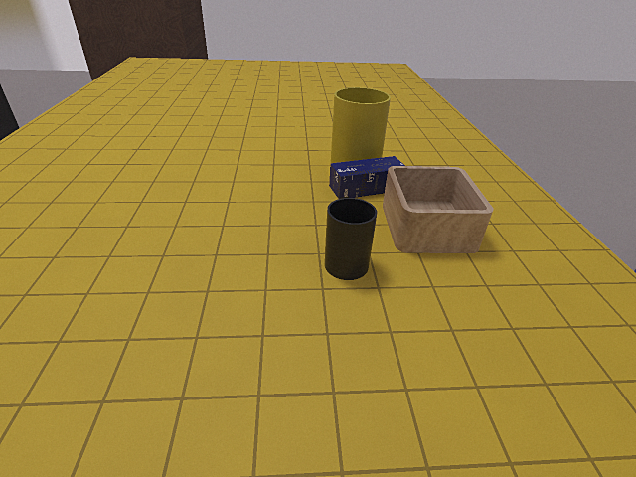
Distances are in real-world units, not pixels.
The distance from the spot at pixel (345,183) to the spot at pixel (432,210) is 103mm.
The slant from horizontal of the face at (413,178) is 90 degrees.
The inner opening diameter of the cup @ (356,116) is 54mm.
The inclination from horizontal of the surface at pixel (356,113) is 90 degrees.
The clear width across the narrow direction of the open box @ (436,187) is 62mm.
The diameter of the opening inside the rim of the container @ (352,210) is 32mm.
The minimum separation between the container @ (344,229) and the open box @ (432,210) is 32mm.
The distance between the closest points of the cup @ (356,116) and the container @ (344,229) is 134mm.
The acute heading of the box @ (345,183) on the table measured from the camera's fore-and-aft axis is 70 degrees.
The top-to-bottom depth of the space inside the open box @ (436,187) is 35mm.
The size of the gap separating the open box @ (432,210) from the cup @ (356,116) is 56mm.
